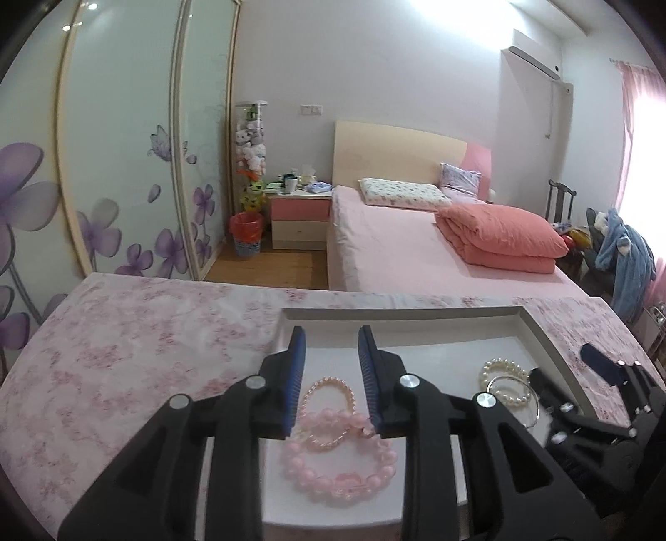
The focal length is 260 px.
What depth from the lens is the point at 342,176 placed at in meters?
1.957

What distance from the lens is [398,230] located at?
134.0cm

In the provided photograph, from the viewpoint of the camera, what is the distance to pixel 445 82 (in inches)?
62.93

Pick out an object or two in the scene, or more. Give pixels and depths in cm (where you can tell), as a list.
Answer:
- wardrobe [104,167]
- pearls [500,371]: 22.4 cm
- pink bed [416,250]: 116.9 cm
- shallow white tray [416,316]: 27.4 cm
- bangle [532,394]

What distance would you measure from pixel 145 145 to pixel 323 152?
1406mm

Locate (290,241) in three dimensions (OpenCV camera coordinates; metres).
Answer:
(-0.320, -0.233, 1.939)

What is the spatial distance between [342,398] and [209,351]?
0.472ft

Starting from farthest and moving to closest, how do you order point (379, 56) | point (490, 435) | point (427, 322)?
point (379, 56) > point (427, 322) > point (490, 435)

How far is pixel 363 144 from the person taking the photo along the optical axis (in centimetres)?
184.2

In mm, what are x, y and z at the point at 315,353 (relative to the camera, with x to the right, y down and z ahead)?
(-17, 83, 251)

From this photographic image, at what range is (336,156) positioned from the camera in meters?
1.880

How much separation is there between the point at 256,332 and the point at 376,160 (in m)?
1.946

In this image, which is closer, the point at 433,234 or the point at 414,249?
the point at 414,249

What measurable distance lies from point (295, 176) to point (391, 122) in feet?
3.029

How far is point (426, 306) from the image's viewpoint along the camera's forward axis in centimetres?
33.1

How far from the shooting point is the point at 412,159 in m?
1.900

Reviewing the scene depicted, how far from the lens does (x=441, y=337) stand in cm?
27.3

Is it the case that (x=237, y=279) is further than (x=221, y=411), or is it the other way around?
(x=237, y=279)
